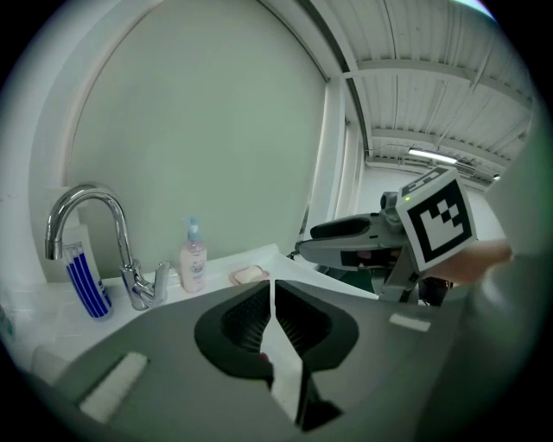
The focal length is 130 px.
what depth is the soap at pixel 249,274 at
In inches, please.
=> ~15.6 inches
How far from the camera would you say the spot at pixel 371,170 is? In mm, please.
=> ~3343 millimeters
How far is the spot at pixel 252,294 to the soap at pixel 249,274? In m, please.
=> ~0.347 meters
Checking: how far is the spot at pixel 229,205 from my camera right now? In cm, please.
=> ~58.5 centimeters
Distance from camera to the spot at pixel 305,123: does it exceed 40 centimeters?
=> Yep
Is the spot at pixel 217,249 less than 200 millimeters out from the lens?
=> Nope
